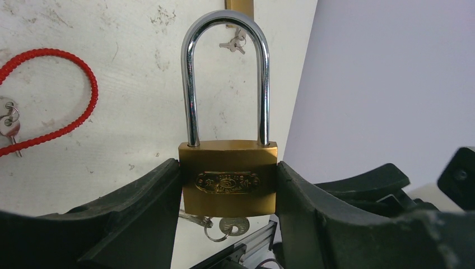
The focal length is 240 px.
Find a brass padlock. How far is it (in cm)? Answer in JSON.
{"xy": [228, 167], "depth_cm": 12.9}
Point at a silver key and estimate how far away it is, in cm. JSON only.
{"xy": [228, 222], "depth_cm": 14.4}
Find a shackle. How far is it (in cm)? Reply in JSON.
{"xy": [229, 17], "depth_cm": 11.6}
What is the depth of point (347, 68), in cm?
71.4
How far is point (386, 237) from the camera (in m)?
0.040
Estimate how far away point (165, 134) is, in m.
0.305
